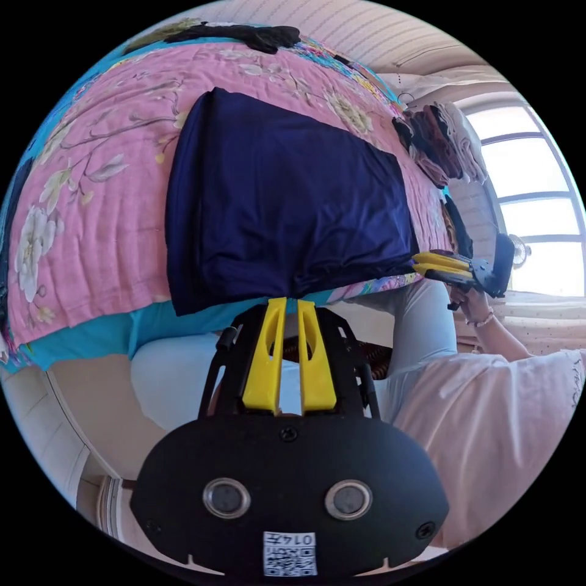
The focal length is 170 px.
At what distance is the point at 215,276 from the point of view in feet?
0.600

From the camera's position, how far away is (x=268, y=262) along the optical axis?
21.8cm

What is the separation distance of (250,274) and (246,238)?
0.149ft

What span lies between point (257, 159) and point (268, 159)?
1.8cm

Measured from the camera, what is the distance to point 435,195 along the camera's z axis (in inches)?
22.60

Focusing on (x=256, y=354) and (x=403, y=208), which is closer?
(x=256, y=354)

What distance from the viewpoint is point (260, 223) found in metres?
0.199

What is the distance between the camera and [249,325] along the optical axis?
9.4 centimetres

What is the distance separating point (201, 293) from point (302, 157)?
0.818 feet

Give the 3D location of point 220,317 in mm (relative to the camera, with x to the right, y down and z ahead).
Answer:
(-109, 27, 233)

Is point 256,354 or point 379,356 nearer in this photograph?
point 256,354

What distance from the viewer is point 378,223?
12.09 inches

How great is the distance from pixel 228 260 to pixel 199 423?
0.173 meters

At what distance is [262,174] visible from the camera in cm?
18.7

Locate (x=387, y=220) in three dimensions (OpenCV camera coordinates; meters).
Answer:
(0.198, -0.169, 0.318)

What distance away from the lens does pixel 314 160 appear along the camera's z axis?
9.19 inches

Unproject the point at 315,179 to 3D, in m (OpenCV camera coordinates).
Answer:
(0.032, -0.189, 0.232)

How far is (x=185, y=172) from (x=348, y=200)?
10.02 inches

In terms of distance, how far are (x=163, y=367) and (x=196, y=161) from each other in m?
0.262

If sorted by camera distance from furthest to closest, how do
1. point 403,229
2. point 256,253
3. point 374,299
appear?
point 374,299 → point 403,229 → point 256,253

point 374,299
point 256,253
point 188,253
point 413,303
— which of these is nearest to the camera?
point 188,253

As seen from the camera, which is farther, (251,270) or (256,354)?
(251,270)

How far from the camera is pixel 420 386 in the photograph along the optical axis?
0.267 meters
